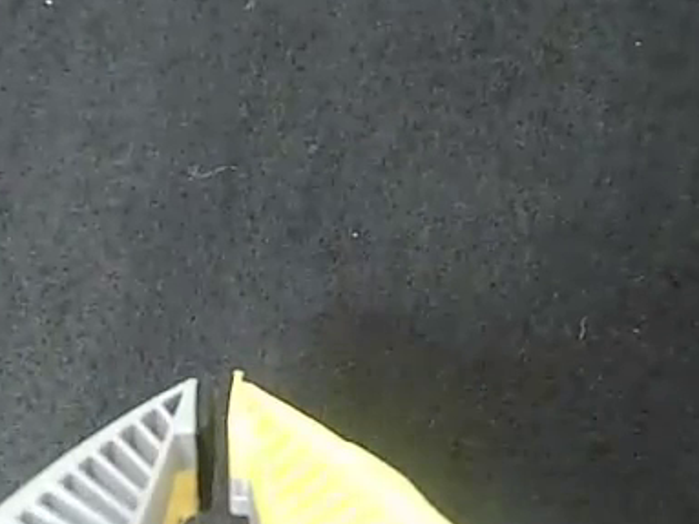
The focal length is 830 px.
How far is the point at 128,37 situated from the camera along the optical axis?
16.1 cm

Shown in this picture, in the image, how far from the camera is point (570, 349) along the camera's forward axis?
164 millimetres

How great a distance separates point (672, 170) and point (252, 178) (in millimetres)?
79

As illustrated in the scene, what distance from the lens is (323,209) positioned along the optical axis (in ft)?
0.532

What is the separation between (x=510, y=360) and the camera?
0.164 meters

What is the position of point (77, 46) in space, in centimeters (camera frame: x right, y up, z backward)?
(-5.3, 4.3, -16.0)

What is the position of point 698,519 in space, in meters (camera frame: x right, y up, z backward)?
(0.065, -0.049, -0.165)

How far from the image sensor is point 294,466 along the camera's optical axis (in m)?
0.107

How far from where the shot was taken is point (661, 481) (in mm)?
165

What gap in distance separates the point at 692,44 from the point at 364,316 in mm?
80

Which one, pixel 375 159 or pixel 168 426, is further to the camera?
pixel 375 159

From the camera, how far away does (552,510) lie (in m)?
0.163

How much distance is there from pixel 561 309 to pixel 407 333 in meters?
0.029

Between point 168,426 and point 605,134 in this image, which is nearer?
point 168,426

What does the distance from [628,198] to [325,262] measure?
2.29 inches

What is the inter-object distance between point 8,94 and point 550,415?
0.123 metres

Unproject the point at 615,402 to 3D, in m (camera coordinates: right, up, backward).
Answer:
(0.050, -0.027, -0.164)

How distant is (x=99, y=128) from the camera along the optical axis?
16.0 centimetres

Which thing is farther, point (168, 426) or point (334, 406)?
point (334, 406)

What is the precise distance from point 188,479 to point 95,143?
76 millimetres

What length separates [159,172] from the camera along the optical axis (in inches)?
6.32
